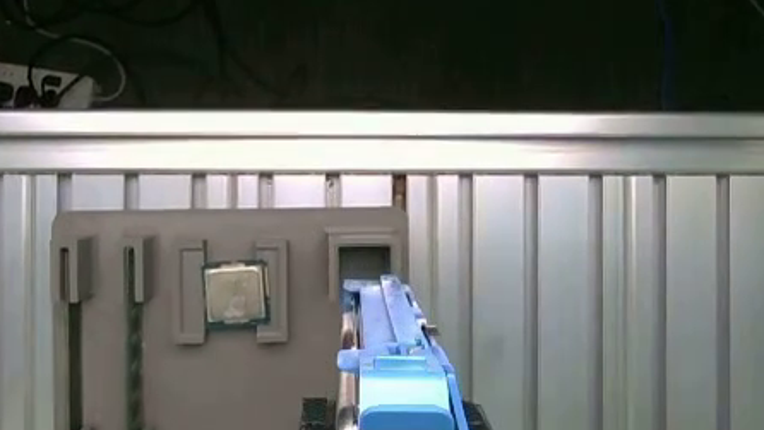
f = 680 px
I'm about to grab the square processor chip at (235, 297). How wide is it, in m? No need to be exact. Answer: I'd estimate 0.03m.
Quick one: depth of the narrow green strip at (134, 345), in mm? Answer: Roughly 382mm from the viewpoint.
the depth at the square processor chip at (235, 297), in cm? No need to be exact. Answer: I'd say 38cm.
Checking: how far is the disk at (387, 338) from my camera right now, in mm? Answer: Maybe 174mm.
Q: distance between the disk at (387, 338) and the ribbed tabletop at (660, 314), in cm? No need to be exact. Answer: 30cm or so.
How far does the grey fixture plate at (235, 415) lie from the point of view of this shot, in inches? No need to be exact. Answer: Somewhere near 15in.
